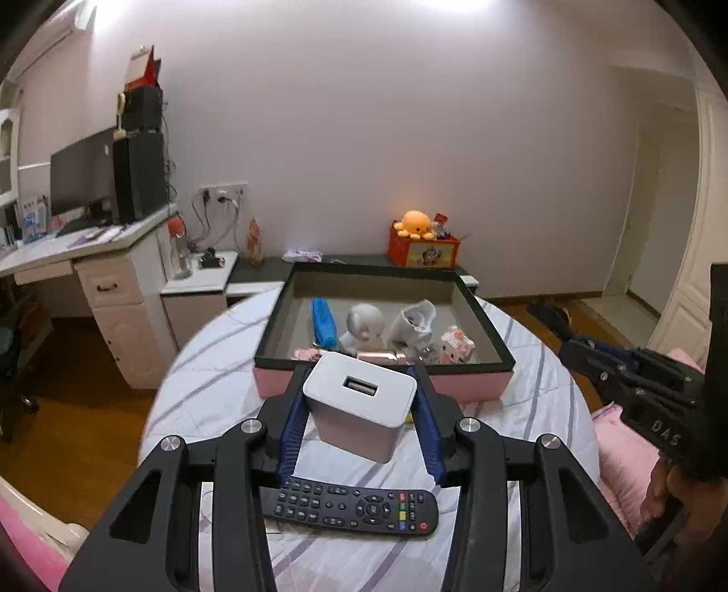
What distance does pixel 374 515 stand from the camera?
0.561 feet

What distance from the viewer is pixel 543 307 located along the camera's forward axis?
0.548 ft

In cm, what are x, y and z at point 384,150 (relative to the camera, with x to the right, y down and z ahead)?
(13.5, -74.6, 125.7)

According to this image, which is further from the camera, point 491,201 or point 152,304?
point 491,201

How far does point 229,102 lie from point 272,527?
4.767 ft

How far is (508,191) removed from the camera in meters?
1.506

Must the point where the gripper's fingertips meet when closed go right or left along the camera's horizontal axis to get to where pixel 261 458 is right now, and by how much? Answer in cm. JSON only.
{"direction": "left", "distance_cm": 2.6}

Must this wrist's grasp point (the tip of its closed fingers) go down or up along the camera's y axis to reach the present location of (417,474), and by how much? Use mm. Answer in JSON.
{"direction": "down", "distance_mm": 124}

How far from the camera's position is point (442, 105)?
1175 millimetres

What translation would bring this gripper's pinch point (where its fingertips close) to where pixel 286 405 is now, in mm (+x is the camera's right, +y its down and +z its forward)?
(-23, 0, -45)

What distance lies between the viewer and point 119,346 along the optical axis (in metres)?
0.866

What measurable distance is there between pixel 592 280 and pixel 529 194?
1533mm

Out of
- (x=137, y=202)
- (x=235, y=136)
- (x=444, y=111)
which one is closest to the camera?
(x=137, y=202)

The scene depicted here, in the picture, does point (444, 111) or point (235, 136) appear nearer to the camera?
point (235, 136)

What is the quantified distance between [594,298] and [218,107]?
3.604 meters

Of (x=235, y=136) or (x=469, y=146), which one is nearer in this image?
(x=235, y=136)

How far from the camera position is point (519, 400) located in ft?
0.951

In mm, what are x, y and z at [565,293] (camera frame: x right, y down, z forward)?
(1979, -62, 2133)

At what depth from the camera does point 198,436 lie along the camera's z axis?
222 mm

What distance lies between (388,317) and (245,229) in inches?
44.53

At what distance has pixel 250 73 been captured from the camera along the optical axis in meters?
0.911

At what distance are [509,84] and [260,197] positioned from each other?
1.618 m

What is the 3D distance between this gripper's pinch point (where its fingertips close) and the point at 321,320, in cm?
23.4

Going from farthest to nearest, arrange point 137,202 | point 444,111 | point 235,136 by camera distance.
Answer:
1. point 444,111
2. point 235,136
3. point 137,202

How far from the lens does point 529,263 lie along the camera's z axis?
1.839 meters

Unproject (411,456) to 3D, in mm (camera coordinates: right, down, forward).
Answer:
(51, 148, 232)
